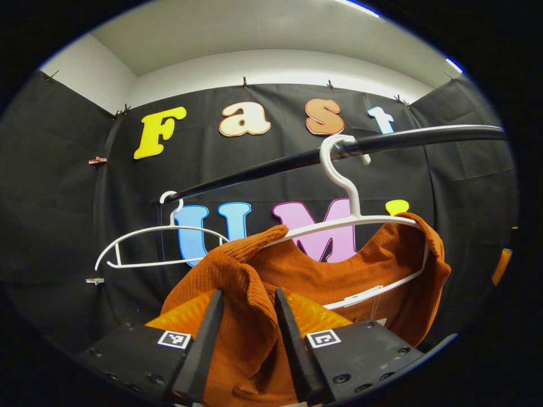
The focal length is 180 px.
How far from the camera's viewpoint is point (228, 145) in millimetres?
730

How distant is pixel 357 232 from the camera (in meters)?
0.65

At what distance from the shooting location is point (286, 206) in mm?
653

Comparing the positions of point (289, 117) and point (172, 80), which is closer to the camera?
point (289, 117)

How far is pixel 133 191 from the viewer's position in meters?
0.67

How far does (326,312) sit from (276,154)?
71.3 cm

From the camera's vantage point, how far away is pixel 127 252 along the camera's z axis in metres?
0.62

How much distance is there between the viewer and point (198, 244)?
0.63 metres

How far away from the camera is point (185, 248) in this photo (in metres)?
0.62

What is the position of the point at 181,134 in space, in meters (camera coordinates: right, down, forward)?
(-0.416, -0.383, 0.728)

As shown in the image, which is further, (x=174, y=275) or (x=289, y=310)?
(x=174, y=275)

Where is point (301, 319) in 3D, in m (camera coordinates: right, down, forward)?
(0.022, 0.081, 0.091)

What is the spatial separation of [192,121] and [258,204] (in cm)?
57.5

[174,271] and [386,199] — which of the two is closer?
[174,271]

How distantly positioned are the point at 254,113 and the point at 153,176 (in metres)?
0.58

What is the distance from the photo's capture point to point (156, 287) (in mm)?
606

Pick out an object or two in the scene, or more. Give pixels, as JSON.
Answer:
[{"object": "empty white hanger", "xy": [158, 234]}, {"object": "black rail", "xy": [395, 142]}, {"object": "orange ribbed garment", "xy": [339, 272]}]

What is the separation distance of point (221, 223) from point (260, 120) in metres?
0.55
